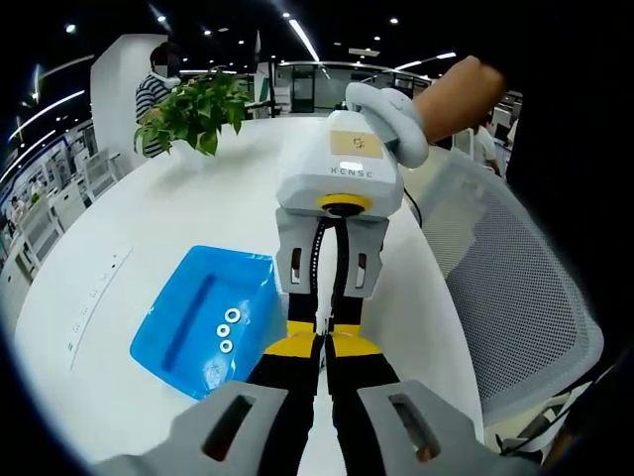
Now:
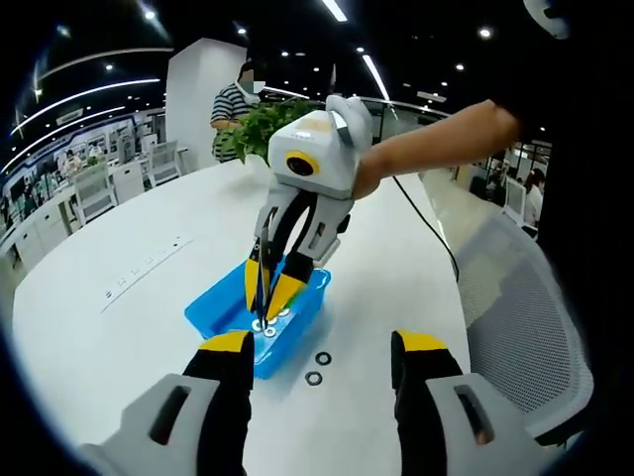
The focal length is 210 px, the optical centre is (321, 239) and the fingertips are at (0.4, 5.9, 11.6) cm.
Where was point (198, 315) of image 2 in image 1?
[144, 350]
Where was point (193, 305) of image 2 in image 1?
[137, 339]
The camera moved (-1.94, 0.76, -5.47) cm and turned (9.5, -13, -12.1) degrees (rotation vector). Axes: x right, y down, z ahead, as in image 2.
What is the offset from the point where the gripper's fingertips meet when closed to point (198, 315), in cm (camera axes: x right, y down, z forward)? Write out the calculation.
Match in image 1: (144, 350)
Lens distortion: too large to triangulate
Depth ≈ 21.7 cm
Right of the camera ≈ -15.4 cm
Down from the camera ≈ 9.6 cm
Offset = (right, down, depth) − fingertips = (-15.4, 9.6, 21.7) − (0.4, 5.9, 11.6) = (-15.8, 3.7, 10.1) cm
Between the fingers? no
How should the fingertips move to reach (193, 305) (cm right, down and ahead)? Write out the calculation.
Match in image 1: (137, 339)
Lens distortion: too large to triangulate
Depth ≈ 21.1 cm
Right of the camera ≈ -15.5 cm
Down from the camera ≈ 8.1 cm
Offset = (right, down, depth) − fingertips = (-15.5, 8.1, 21.1) − (0.4, 5.9, 11.6) = (-15.9, 2.2, 9.5) cm
Between the fingers? no
